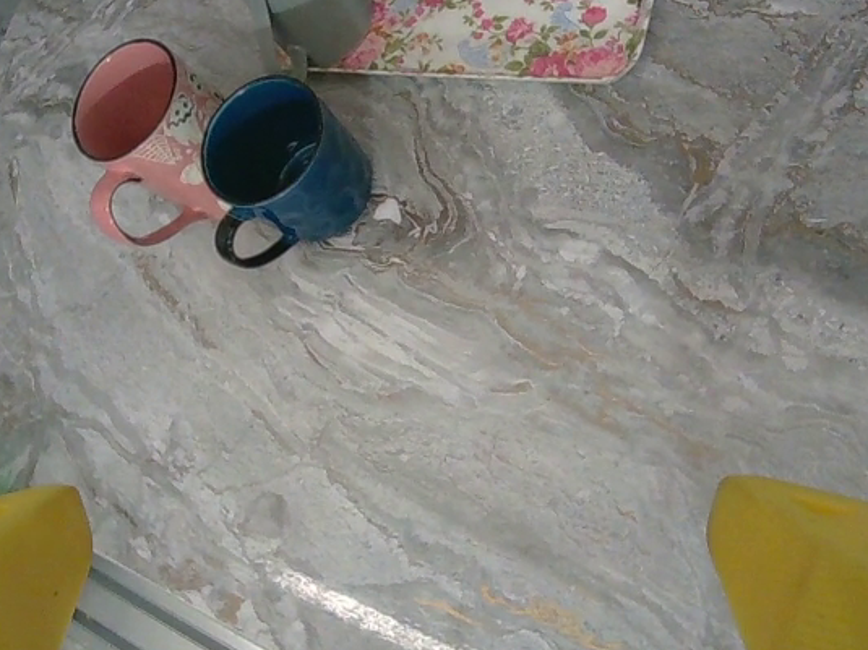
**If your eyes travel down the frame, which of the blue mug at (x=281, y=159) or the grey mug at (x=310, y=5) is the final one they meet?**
the blue mug

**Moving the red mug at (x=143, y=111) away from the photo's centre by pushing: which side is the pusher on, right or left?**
right

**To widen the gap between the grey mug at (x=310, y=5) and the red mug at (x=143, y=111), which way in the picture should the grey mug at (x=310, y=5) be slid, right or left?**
right

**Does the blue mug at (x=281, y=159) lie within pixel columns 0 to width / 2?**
yes

